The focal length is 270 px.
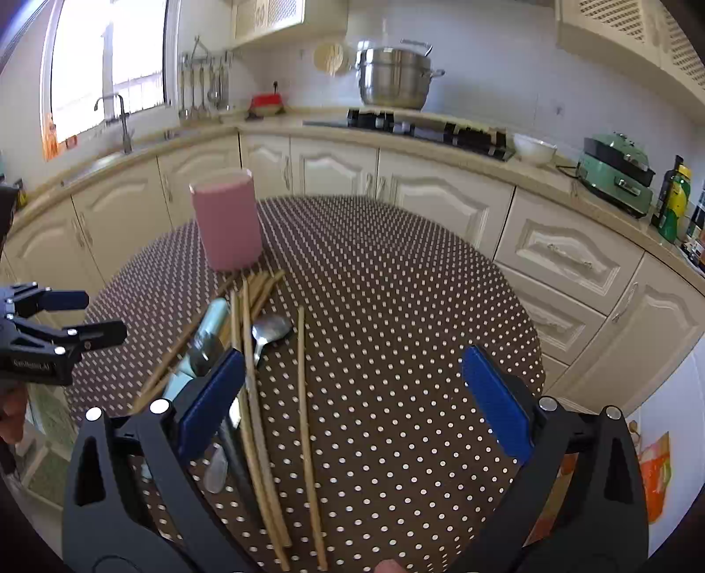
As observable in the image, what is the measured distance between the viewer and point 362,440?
16.3 cm

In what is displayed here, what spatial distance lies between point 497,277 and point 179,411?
1.164 ft

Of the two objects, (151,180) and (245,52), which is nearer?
(151,180)

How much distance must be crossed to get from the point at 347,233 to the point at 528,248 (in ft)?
1.515

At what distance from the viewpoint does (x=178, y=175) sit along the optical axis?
852mm

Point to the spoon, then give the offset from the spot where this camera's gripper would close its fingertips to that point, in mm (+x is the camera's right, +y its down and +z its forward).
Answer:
[271, 331], offset (-73, 11, 97)

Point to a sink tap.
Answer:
[125, 137]

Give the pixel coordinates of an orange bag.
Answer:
(657,476)

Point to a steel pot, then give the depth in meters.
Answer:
(392, 75), 0.678 meters

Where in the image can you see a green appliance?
(617,176)

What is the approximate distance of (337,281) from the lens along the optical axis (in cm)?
29.8

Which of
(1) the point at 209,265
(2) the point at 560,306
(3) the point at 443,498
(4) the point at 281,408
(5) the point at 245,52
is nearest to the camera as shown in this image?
(3) the point at 443,498

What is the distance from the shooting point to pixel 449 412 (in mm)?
178

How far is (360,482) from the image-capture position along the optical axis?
0.136 m

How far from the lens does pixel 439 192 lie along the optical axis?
642 millimetres

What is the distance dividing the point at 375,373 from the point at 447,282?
0.500ft

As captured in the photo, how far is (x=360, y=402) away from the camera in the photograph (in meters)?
0.189

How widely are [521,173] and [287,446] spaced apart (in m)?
0.649

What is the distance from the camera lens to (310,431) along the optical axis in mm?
165

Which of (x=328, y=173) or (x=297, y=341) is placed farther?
(x=328, y=173)

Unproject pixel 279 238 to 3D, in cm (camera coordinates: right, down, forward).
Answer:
(-10.2, -5.1, 35.8)

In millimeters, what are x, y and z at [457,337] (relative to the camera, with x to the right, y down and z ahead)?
(97, 58, 242)
